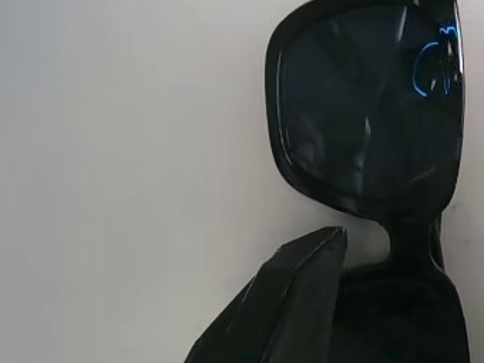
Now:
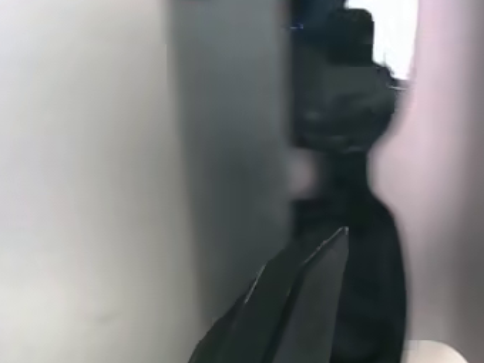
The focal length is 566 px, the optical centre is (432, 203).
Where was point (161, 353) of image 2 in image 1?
out of view
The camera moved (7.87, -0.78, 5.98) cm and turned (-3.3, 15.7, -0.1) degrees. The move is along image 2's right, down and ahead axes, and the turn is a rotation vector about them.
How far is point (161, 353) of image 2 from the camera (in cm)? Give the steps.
Same point in image 1: out of view, so can't triangulate
Depth ≈ 16.3 cm
